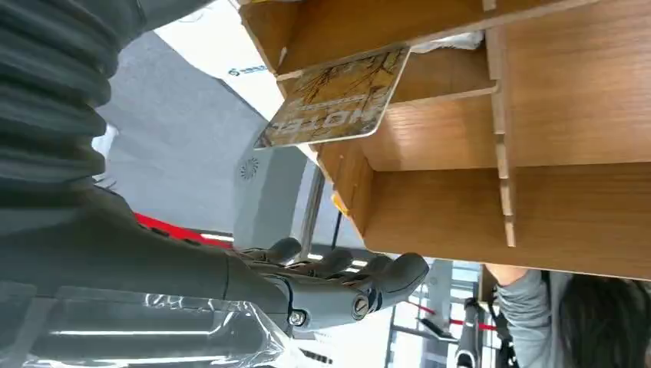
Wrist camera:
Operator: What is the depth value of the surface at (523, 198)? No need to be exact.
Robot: roughly 8 inches
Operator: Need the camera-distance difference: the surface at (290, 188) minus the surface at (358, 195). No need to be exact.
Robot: roughly 40 inches
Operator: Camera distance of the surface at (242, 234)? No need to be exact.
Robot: roughly 44 inches
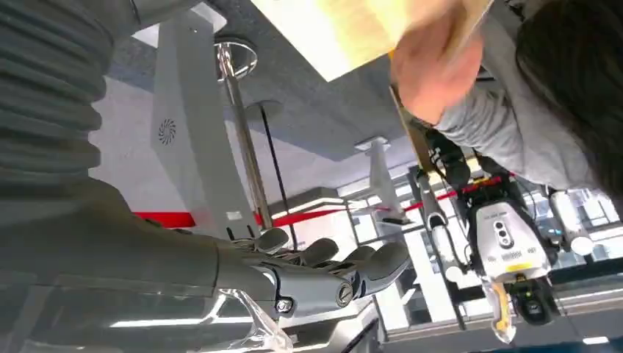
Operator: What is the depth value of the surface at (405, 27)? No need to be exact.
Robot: roughly 20 inches
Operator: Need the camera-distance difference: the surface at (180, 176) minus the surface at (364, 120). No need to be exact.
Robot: roughly -67 inches
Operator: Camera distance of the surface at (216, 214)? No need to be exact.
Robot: roughly 38 inches
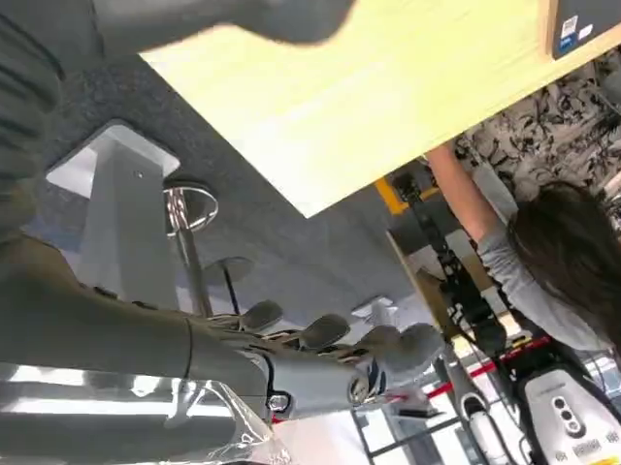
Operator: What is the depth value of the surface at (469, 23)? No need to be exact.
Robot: roughly 17 inches
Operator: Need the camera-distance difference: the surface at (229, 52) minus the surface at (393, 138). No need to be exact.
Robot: roughly -7 inches
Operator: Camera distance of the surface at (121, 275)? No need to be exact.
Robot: roughly 40 inches
